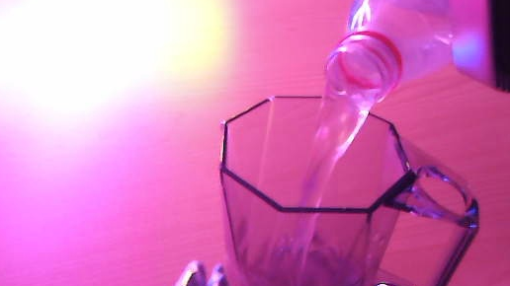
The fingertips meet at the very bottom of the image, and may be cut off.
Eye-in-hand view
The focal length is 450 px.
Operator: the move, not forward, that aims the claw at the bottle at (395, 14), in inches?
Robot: 3.0 in right, then 0.5 in up
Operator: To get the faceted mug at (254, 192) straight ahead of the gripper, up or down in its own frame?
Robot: down
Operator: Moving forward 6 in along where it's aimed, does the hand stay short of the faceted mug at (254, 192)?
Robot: nope
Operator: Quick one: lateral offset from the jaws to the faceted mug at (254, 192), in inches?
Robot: 0.4 in right
